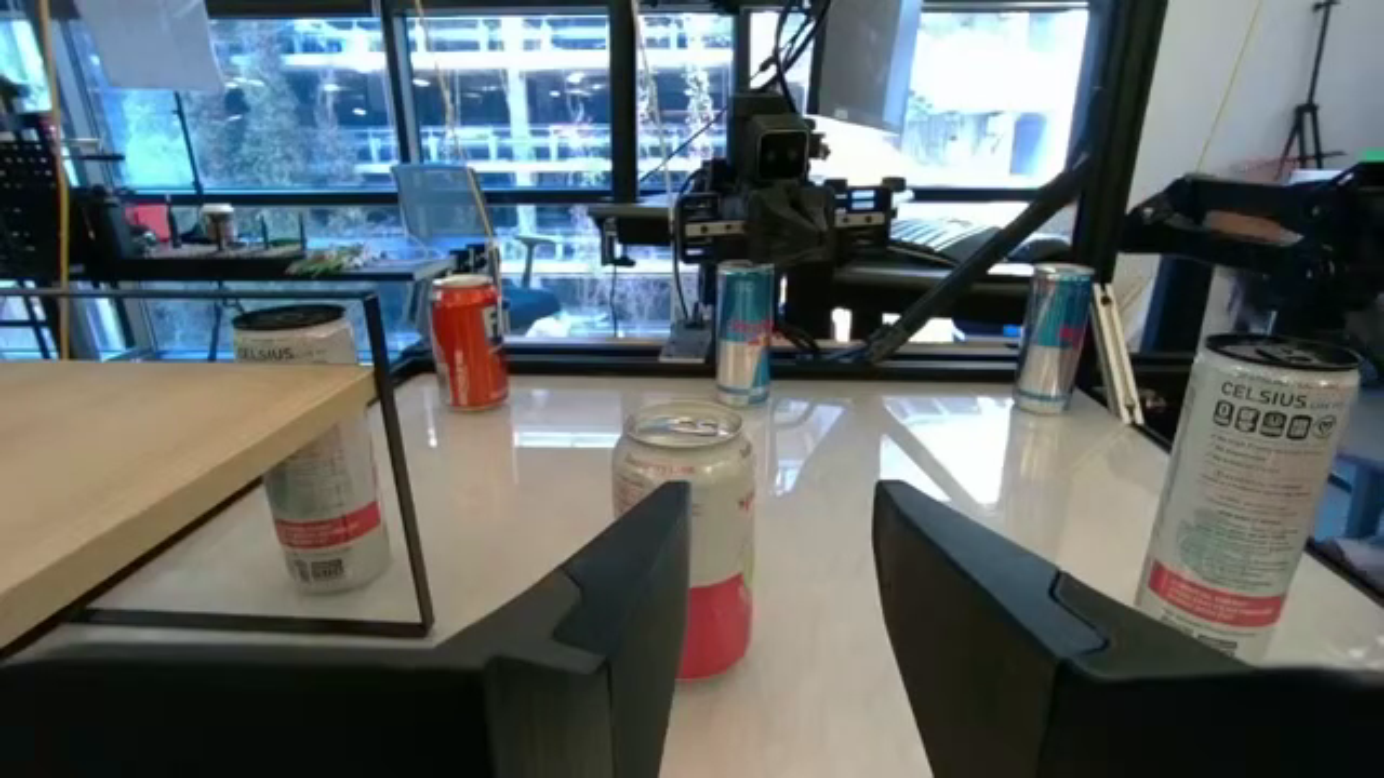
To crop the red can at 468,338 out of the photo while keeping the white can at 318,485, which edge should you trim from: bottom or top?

top

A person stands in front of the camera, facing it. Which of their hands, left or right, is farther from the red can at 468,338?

left

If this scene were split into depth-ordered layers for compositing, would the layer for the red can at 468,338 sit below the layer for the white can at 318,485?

yes

